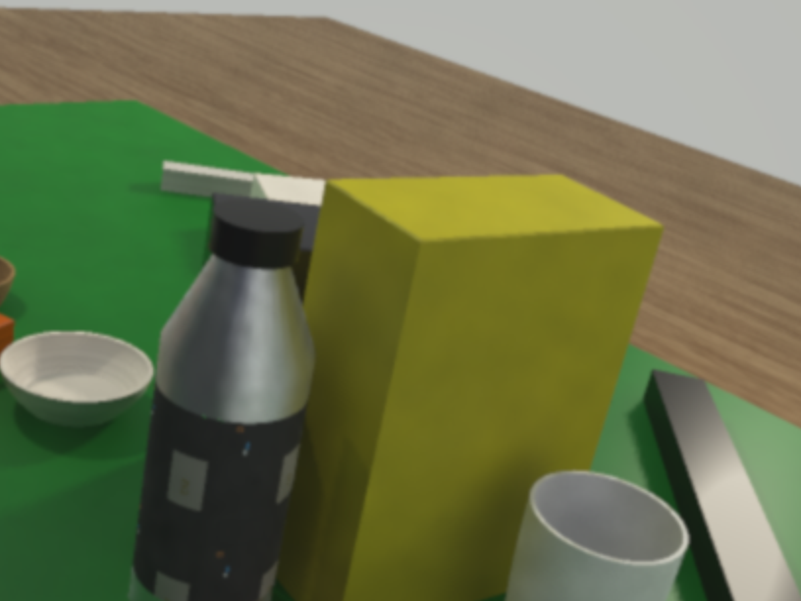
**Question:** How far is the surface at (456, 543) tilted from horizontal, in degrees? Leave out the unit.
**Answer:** 90

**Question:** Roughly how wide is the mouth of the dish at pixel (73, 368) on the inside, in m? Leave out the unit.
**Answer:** 0.067

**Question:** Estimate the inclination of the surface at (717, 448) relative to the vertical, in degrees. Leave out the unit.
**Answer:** 90

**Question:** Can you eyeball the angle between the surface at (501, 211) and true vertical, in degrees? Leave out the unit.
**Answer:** 90

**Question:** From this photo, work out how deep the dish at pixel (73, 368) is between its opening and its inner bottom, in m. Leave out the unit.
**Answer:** 0.017

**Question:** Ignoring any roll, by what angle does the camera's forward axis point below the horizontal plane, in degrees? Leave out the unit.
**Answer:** 22

